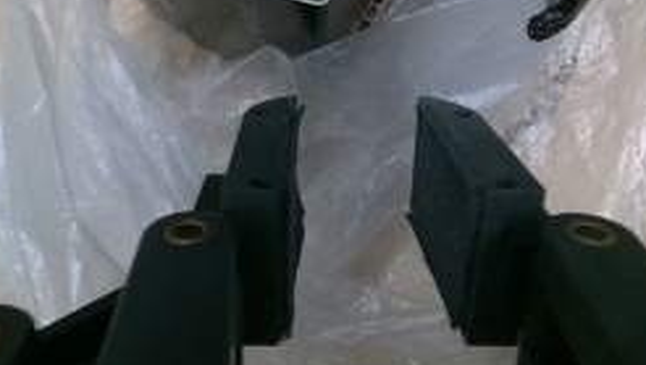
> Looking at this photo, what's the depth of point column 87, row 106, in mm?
115 millimetres
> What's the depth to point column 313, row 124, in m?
0.114 metres
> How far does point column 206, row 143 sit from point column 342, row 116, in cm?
2.8 centimetres
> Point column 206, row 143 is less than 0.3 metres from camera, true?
yes
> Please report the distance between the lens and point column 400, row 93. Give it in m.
0.113 metres
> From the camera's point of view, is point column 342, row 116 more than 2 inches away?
yes
